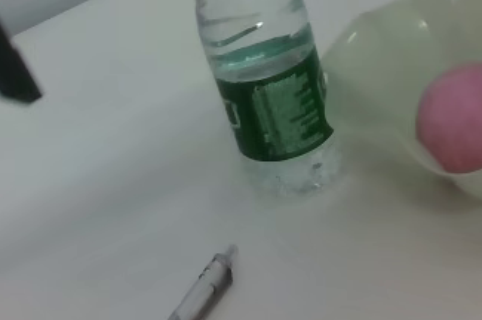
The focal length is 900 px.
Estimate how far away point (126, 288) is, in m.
0.49
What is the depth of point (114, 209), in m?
0.56
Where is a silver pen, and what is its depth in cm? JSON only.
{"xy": [211, 285], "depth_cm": 46.0}
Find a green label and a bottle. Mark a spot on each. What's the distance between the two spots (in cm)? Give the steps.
Green label: pixel (273, 111), depth: about 48.3 cm
Bottle: pixel (254, 28), depth: about 47.0 cm
Offset across the image: about 4.6 cm
Depth offset = 48.3 - 47.0 = 1.3 cm
Distance = sqrt(offset across the image^2 + depth offset^2) = sqrt(4.6^2 + 1.3^2) = 4.8 cm
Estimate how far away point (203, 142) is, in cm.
59.7
